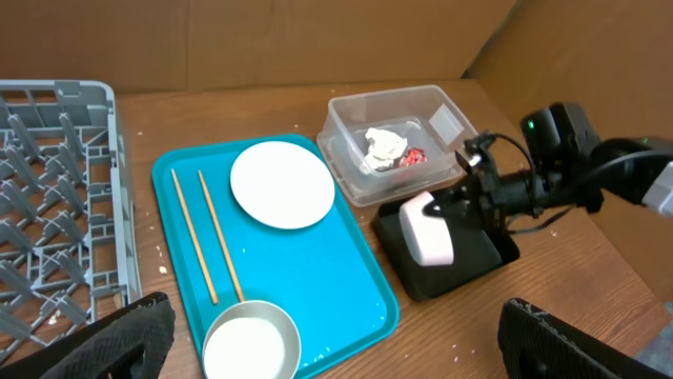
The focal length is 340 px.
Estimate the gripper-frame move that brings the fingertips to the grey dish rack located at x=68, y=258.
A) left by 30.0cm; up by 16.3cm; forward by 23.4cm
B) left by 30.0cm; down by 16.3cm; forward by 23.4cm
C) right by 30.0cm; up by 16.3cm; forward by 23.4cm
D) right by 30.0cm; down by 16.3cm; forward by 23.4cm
B
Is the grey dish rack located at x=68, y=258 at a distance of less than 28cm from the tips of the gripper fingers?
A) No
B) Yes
A
